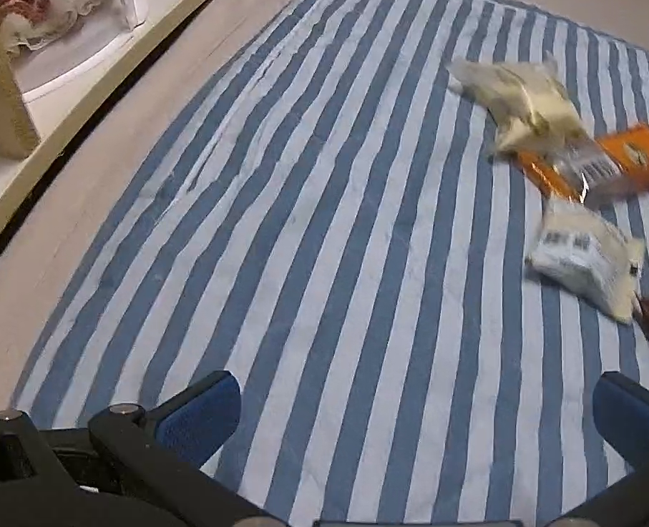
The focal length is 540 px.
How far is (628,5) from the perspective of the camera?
545mm

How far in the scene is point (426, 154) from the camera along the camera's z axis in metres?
0.319

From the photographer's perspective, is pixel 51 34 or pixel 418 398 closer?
pixel 418 398

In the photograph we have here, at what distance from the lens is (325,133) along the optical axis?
12.62 inches

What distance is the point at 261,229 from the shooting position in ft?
0.877

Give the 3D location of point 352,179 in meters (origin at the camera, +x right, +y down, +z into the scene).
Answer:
(0.015, -0.047, 0.299)

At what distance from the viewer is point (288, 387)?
0.716ft

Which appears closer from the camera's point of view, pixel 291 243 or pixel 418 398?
pixel 418 398

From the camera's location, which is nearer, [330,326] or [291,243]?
[330,326]

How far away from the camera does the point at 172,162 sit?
0.988ft

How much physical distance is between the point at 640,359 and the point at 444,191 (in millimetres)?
146

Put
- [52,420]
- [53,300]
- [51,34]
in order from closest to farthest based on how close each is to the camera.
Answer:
[52,420]
[53,300]
[51,34]

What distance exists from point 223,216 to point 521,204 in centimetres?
17.3

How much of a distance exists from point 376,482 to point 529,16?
43.5 cm

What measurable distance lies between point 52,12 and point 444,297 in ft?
1.120

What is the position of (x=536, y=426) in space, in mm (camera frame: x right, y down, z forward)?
(90, 72, 212)

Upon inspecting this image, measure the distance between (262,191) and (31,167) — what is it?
0.502 feet

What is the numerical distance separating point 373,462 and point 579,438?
3.66 inches

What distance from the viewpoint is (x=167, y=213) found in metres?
0.273

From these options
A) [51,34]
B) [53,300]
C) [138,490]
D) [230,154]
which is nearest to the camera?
[138,490]

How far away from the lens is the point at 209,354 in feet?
0.726

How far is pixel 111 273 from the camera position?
0.827 feet

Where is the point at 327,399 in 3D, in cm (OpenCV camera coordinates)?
(0.0, 5.6, 21.8)
